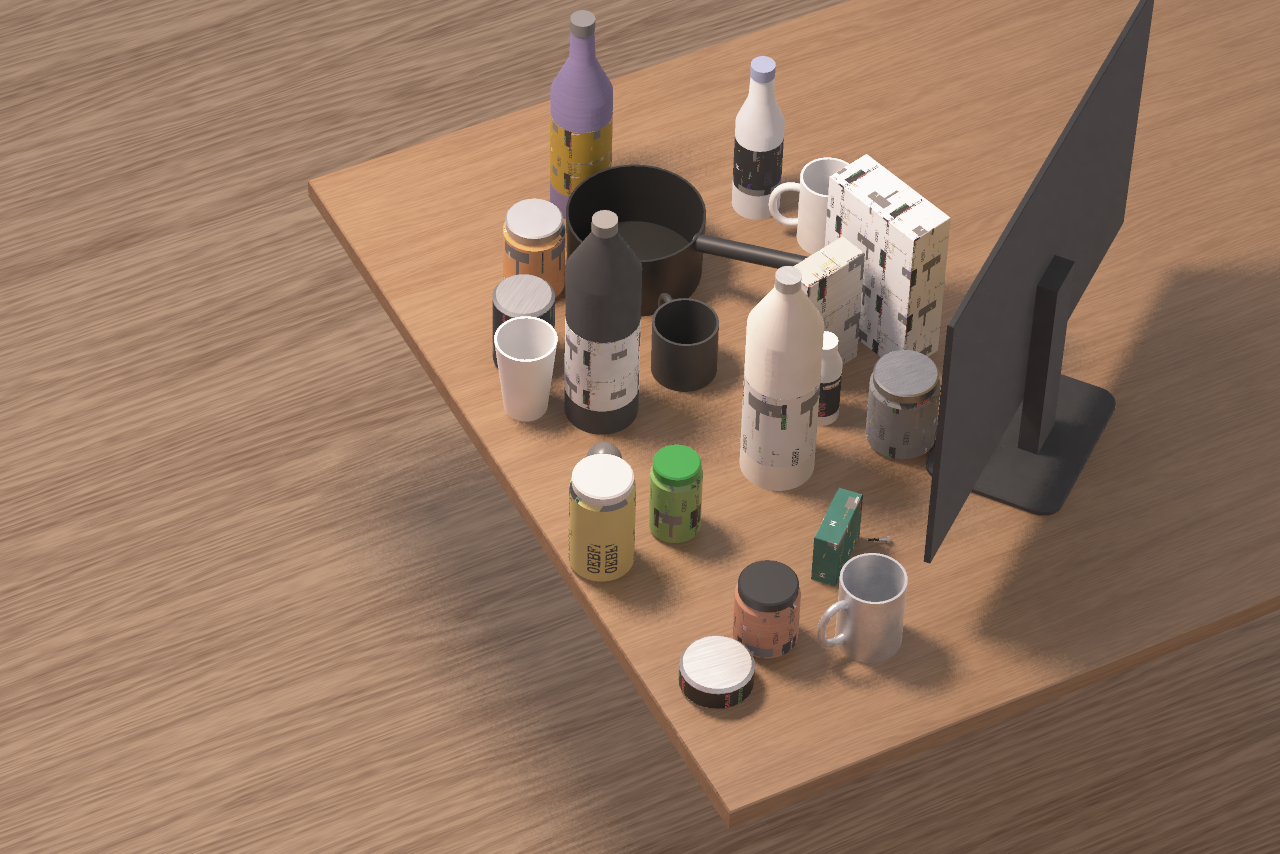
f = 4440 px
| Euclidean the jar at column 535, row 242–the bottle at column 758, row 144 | 0.31 metres. |
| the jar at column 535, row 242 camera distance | 5.31 metres. |
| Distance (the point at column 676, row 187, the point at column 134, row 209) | 1.35 metres. |
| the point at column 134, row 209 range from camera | 6.52 metres. |
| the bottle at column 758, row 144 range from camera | 5.41 metres. |
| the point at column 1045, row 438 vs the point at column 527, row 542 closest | The point at column 1045, row 438. |
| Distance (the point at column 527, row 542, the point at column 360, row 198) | 0.75 metres. |
